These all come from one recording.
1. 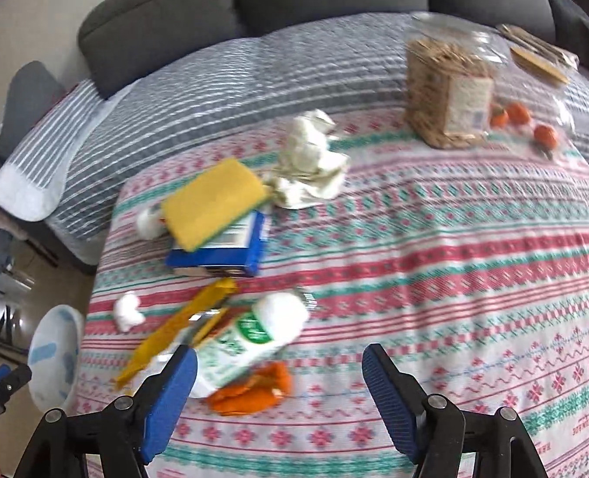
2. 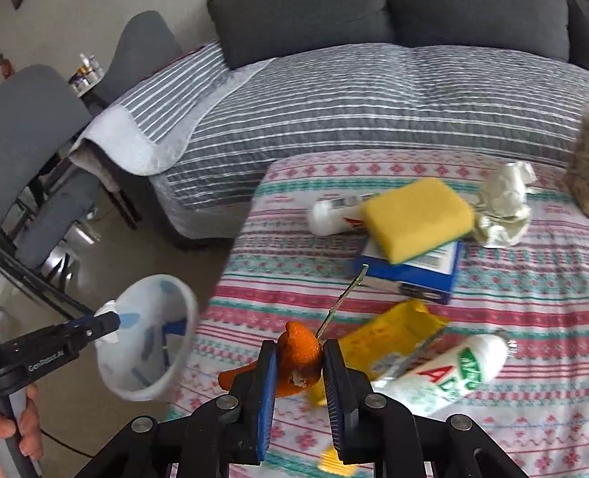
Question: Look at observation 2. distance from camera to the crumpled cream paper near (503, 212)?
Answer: 212 mm.

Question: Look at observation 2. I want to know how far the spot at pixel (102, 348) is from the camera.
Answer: Maybe 330 mm.

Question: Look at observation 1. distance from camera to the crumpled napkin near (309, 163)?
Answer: It's about 234 mm away.

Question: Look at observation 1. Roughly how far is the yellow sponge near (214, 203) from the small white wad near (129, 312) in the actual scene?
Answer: Roughly 141 mm.

